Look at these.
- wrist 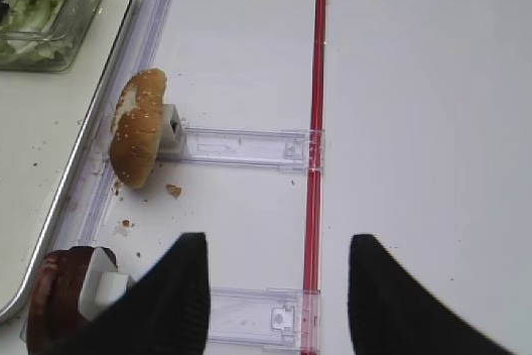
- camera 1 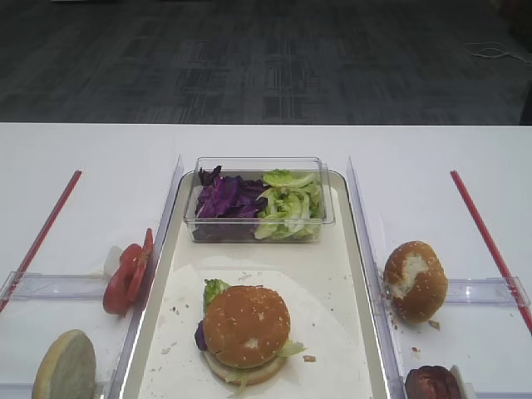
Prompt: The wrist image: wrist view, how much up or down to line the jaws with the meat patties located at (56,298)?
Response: down by 115 millimeters

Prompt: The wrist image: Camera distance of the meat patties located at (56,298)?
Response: 282 millimeters

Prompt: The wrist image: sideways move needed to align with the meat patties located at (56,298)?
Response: left by 126 millimeters

